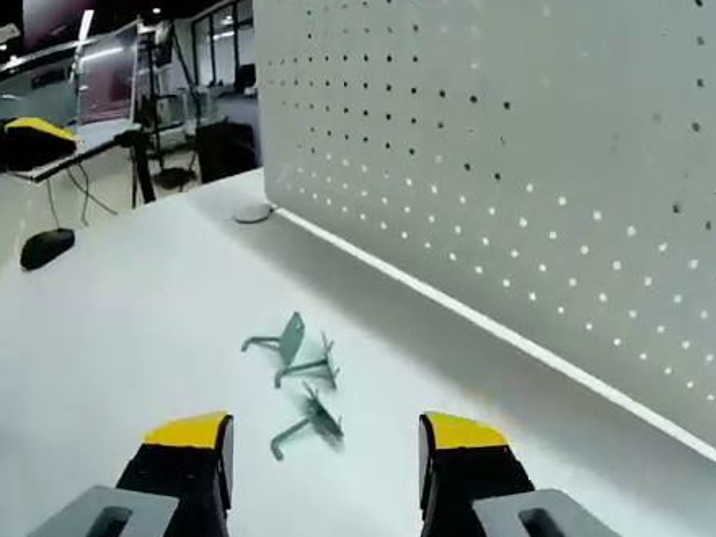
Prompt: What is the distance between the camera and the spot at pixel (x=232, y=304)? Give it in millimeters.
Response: 295 millimeters.

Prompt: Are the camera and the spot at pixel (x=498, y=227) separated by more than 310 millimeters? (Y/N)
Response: N.

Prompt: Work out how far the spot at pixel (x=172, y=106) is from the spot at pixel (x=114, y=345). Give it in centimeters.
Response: 493.5 centimeters.

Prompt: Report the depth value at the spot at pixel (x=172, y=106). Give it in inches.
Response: 153.7 inches.

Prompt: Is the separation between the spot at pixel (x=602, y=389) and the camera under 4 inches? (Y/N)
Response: N.

